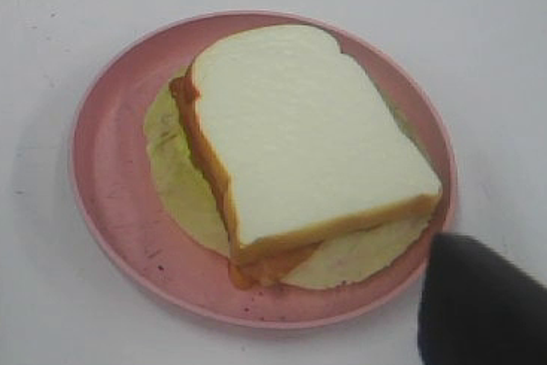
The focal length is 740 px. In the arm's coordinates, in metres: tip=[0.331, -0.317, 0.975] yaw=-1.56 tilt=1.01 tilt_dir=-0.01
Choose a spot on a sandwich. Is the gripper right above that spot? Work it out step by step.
Sandwich: pixel (309, 149)
Going straight down, the gripper lands: below the image
Offset right in the image ≈ 0.065 m
Offset up in the image ≈ 0.156 m
Image right, in the arm's axes = (cos(yaw), sin(yaw)) = (cos(-1.56), sin(-1.56)) = (0.011, -1.000)
Image up, in the arm's axes = (-sin(yaw), cos(yaw)) = (1.000, 0.011)
Move = offset right · image right + offset up · image up = 0.065 · (0.011, -1.000) + 0.156 · (1.000, 0.011) = (0.157, -0.063) m
Target = tip + move = (0.331, -0.317) + (0.157, -0.063) = (0.488, -0.380) m
Length of the move = √(0.157² + (-0.063)²) = 0.169 m
Lined up (within 0.02 m)? 0.169 ≥ 0.02, so no
